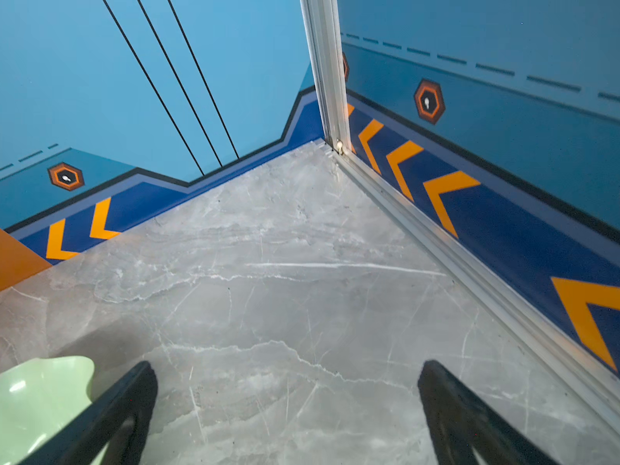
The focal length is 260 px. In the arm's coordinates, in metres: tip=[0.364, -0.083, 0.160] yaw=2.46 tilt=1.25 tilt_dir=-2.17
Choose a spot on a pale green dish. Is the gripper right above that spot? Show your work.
Pale green dish: at (19, 409)
Going straight down, the gripper lands at: (341, 438)
Offset right in the picture ≈ -0.300 m
Offset up in the picture ≈ 0.030 m
Picture right, in the arm's axes = (cos(yaw), sin(yaw)) = (cos(2.46), sin(2.46)) = (-0.777, 0.630)
Picture up, in the arm's axes = (-sin(yaw), cos(yaw)) = (-0.630, -0.777)
Move = offset right * picture right + offset up * picture up = -0.300 * (-0.777, 0.630) + 0.030 * (-0.630, -0.777) = (0.214, -0.212) m
Goal = tip + move = (0.364, -0.083) + (0.214, -0.212) = (0.578, -0.295) m
Distance to move = sqrt(0.214^2 + (-0.212)^2) = 0.301 m
Lined up (within 0.02 m)? 0.301 >= 0.02, so no
